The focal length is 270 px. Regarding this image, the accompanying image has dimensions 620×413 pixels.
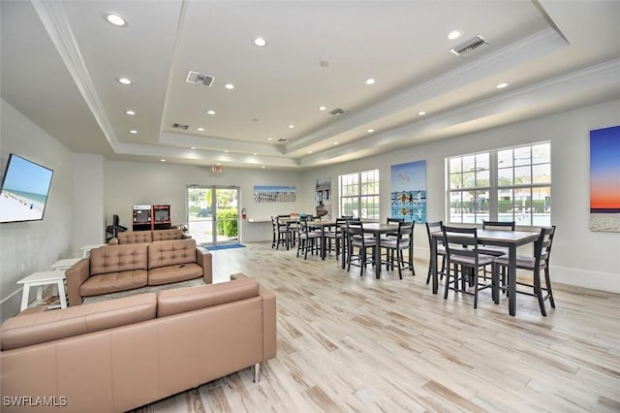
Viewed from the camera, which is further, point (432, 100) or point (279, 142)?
point (279, 142)

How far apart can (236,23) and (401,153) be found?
17.6 feet

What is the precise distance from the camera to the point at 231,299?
1.99 meters

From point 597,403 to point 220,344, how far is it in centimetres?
268

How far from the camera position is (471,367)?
2.26 metres

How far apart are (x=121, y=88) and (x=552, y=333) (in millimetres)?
6030

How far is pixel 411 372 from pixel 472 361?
0.61 metres

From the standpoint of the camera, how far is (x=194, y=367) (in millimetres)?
1817

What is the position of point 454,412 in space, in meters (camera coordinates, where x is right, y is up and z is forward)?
(0.98, -1.39, 1.79)

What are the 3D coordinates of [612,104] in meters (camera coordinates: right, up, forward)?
(4.44, 1.50, 3.89)

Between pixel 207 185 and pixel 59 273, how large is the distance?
6205 millimetres

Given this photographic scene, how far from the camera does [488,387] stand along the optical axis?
2.03 metres

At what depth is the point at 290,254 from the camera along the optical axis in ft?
24.3

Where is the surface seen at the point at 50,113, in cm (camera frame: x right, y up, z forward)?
(-374, 133, 383)

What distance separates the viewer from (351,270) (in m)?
5.48

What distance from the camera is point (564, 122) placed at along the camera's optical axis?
172 inches

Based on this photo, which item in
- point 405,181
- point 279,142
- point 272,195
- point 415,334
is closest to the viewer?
point 415,334

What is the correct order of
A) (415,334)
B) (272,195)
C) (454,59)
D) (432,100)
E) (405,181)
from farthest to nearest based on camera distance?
(272,195) → (405,181) → (432,100) → (454,59) → (415,334)

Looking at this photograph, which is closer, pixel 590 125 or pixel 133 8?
pixel 133 8

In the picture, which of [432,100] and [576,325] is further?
[432,100]

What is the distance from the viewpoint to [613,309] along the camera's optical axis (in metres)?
3.34

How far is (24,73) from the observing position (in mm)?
2670

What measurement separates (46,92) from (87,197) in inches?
175
